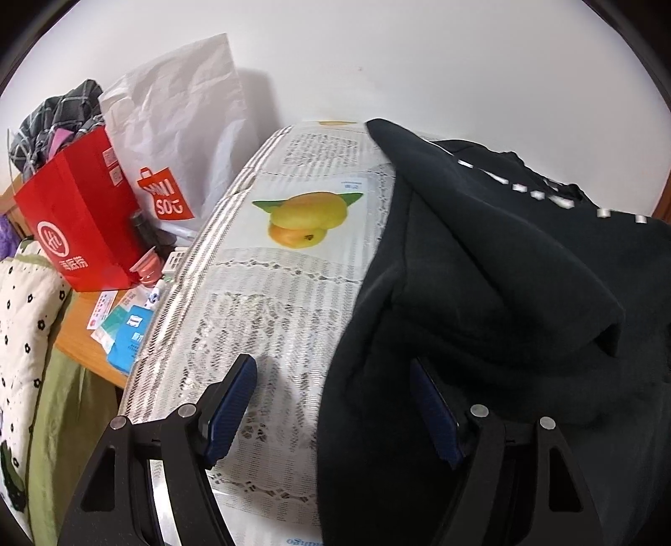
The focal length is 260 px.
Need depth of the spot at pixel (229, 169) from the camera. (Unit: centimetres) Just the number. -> 31.7
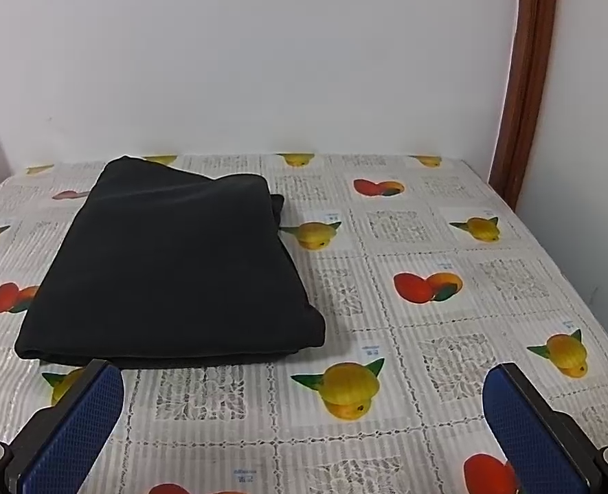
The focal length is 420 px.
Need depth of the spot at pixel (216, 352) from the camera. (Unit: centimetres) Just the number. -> 35.3
